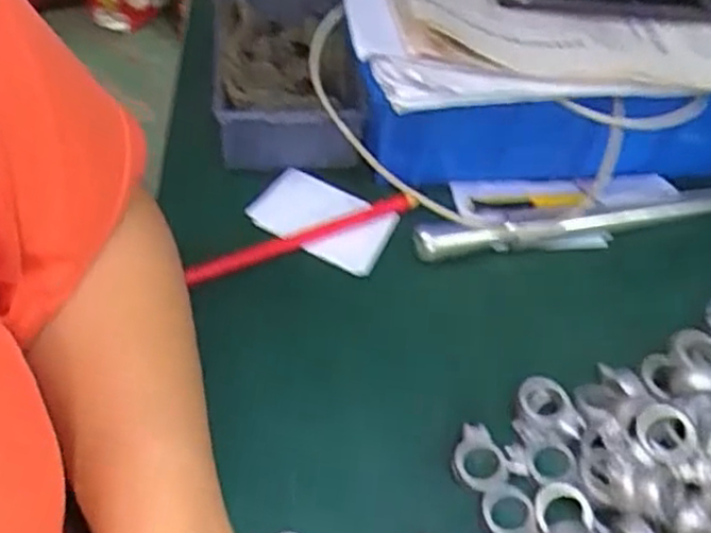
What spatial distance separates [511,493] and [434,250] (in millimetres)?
156

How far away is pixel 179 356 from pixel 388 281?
0.17 m

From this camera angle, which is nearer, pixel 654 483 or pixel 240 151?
pixel 654 483

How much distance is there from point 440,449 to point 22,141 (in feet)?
0.82

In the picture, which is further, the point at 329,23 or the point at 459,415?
the point at 329,23

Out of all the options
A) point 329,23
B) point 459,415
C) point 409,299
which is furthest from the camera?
point 329,23

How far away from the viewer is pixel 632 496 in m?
0.36

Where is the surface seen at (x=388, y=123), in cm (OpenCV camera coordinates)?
(1.9, -8.5, 44.8)

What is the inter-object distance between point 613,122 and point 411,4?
0.432 ft

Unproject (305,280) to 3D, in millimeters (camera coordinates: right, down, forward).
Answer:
(-30, 9, 460)

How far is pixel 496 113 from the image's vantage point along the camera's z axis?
42.1 centimetres

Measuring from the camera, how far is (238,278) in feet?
1.48

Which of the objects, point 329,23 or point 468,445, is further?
point 329,23

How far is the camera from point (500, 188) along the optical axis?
0.53 metres

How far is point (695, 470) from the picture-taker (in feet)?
1.21

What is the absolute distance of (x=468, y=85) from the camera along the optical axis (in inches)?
16.26

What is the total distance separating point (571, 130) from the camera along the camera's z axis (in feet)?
1.48

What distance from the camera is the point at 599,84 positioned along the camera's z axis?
431 mm

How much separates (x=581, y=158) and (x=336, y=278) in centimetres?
17.4

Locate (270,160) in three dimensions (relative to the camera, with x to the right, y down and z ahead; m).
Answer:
(-0.057, -0.071, 0.511)

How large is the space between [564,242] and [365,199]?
132mm

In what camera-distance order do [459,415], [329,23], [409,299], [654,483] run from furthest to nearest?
[329,23] > [409,299] > [459,415] > [654,483]

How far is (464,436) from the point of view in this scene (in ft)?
1.29
